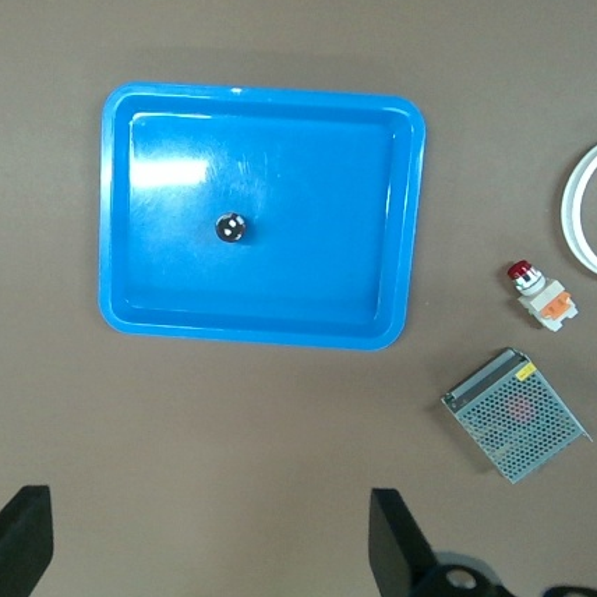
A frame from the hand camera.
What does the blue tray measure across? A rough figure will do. 335 mm
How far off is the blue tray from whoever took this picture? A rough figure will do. 598 mm
